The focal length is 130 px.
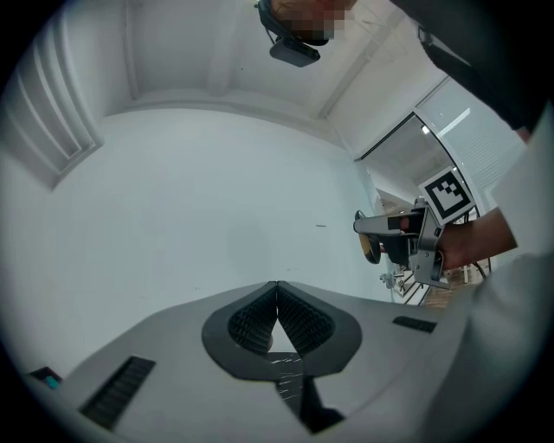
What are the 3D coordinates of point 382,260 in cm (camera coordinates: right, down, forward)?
(106.9, 41.2, 107.4)

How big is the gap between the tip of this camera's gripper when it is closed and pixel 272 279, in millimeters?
617

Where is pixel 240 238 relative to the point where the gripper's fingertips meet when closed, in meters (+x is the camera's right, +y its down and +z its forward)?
(-0.200, 0.044, 0.569)

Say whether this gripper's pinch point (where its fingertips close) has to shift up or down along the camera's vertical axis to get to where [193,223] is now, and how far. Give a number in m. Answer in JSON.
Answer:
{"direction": "up", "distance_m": 0.035}

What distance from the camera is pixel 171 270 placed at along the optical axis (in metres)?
0.504

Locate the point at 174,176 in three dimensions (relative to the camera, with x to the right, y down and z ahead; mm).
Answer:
(-604, -257, 641)

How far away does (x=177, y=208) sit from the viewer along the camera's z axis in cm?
60.2

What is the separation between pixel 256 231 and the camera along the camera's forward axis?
725 millimetres

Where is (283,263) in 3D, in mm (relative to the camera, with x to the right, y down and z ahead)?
(42, 246, 718)

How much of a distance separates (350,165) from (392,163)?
192.0 centimetres

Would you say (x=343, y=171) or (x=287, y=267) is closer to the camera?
(x=287, y=267)

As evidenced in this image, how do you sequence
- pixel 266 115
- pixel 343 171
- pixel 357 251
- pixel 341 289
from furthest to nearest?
pixel 266 115, pixel 343 171, pixel 357 251, pixel 341 289

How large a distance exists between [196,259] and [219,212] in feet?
0.888

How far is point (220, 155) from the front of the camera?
0.799m

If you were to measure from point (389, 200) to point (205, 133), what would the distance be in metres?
3.220

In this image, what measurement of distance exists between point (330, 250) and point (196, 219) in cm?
85.9

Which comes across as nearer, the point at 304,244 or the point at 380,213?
the point at 304,244

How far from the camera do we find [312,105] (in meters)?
1.647

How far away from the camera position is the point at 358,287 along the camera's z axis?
858mm

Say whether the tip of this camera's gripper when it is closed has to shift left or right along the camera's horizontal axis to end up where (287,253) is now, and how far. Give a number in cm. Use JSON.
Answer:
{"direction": "right", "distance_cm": 6.0}

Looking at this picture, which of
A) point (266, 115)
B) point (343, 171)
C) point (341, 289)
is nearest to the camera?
point (341, 289)

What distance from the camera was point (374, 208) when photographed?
1310mm

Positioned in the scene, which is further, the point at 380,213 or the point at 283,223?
the point at 380,213

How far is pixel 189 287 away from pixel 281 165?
0.978 m

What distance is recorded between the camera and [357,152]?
148.0 cm

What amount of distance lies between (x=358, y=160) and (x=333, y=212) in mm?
1117

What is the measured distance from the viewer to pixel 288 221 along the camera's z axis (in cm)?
82.0
